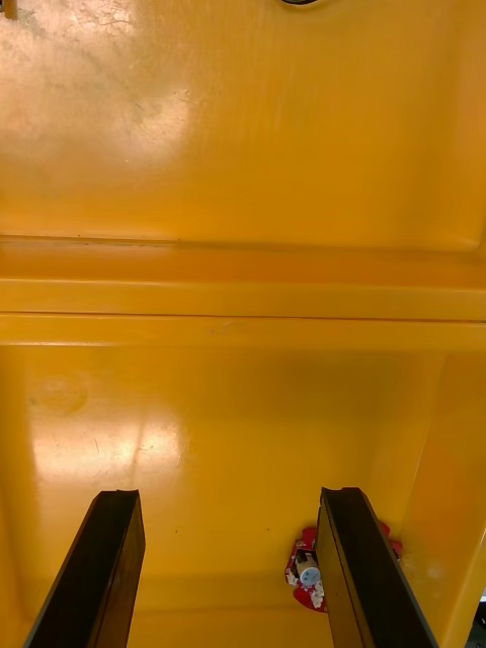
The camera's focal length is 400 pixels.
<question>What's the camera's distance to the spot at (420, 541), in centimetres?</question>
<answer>29 cm.</answer>
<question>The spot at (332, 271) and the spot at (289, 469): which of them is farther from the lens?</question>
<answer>The spot at (289, 469).</answer>
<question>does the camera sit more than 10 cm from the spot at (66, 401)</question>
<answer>Yes.</answer>
